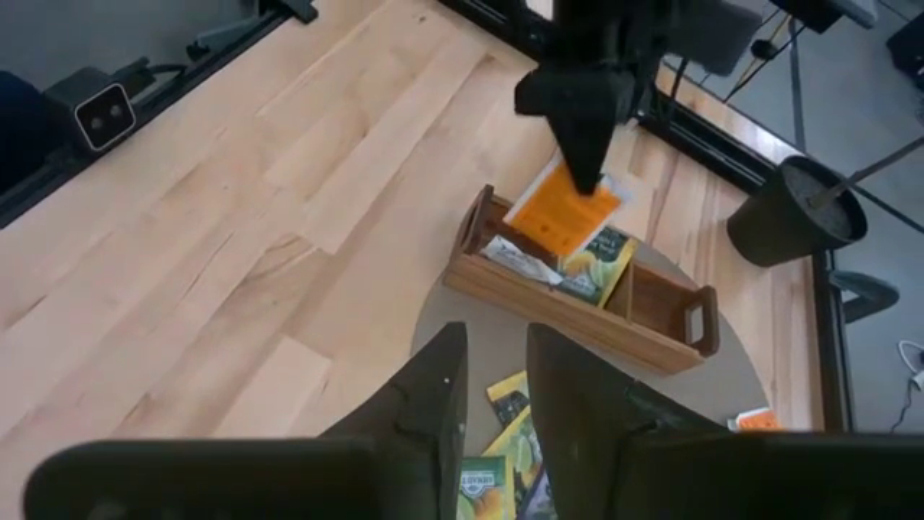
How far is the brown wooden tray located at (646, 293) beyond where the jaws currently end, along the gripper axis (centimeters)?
33.8 centimeters
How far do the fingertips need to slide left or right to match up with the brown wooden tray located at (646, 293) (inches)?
right: 7.1 inches
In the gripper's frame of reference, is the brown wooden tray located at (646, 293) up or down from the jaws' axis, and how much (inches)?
down: 5.5 inches
